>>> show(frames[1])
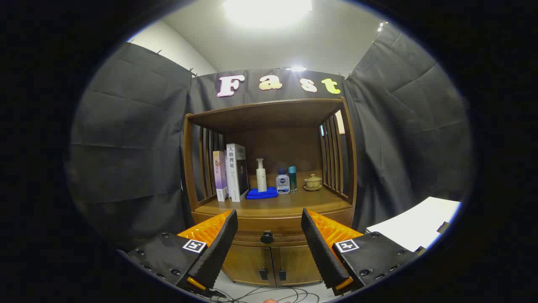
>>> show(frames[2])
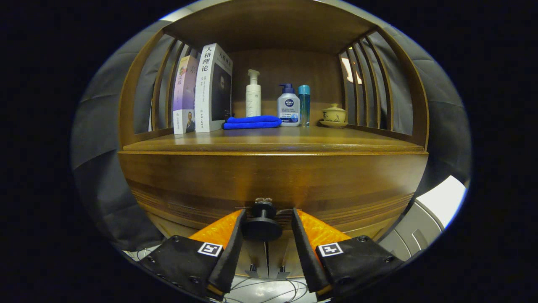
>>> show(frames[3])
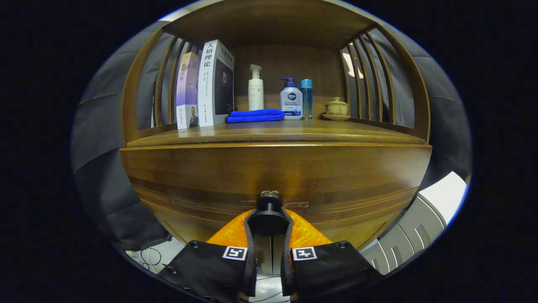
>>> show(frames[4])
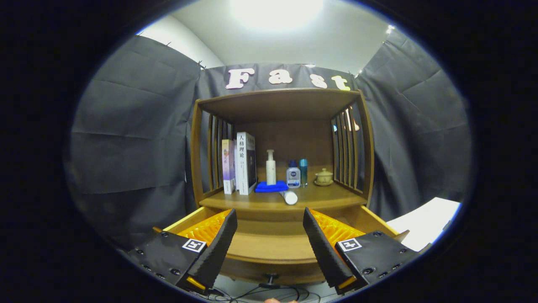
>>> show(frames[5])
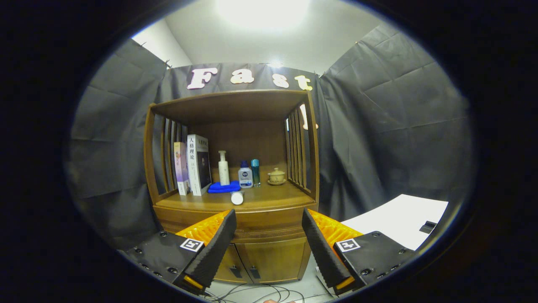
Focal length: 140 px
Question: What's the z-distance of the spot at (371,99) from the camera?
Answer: 0.769 metres

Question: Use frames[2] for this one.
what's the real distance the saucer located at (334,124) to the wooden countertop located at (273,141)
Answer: 0.283 metres

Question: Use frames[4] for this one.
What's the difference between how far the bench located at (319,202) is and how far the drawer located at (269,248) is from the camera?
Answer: 0.083 metres

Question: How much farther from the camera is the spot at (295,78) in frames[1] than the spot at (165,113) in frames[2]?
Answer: 1.194 metres

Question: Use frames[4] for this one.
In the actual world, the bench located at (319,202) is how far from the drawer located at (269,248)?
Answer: 0.218 metres

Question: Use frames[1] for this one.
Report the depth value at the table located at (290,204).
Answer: 0.461 metres

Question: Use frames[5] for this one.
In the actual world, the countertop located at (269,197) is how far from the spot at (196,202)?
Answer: 0.252 metres

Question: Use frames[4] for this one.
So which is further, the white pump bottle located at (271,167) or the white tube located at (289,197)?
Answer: The white pump bottle

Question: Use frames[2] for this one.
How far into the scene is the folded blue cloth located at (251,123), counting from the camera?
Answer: 0.303 metres

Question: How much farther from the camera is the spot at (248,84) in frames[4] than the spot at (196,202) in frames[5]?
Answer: 0.896 metres

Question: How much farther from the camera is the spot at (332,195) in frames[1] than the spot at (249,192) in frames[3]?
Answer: 0.340 metres

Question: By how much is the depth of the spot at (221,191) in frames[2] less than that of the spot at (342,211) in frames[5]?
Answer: 0.820 metres

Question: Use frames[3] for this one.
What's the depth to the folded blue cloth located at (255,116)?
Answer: 0.307 metres

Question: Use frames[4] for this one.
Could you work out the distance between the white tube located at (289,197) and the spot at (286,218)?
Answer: 0.149 metres

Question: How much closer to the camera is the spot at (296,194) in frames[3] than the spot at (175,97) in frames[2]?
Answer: 0.087 metres

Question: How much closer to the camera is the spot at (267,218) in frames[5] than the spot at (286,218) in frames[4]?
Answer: 0.113 metres

